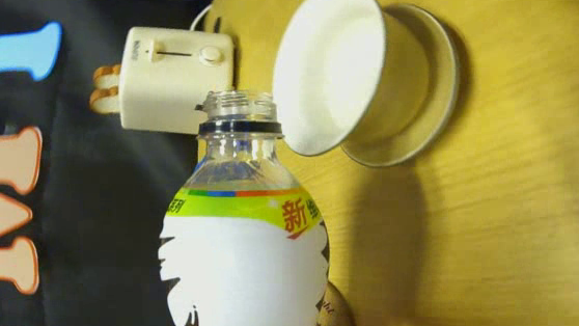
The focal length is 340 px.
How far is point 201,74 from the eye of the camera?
0.42 m

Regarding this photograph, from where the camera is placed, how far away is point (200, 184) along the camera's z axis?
0.316 feet

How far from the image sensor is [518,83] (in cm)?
12.2

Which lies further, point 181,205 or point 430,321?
point 430,321

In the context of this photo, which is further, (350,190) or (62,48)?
(62,48)

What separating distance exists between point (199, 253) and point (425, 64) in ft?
0.48

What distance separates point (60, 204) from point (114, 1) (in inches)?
24.44

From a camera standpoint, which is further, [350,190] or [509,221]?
[350,190]

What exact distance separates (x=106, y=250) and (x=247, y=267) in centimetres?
58.0

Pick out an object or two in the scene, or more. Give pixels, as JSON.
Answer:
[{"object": "tipped water bottle", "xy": [243, 274]}]

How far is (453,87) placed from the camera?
144mm

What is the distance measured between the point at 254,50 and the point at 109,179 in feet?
1.37

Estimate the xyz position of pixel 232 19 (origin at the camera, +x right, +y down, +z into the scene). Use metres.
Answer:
(-0.089, -0.287, 0.524)

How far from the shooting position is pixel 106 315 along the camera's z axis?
484mm

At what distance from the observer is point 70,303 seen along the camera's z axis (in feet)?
1.50

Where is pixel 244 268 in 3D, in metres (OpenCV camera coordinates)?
(-0.012, 0.033, 0.086)

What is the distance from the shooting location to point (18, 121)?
1.741ft

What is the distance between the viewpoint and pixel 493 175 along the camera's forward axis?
13.2 centimetres
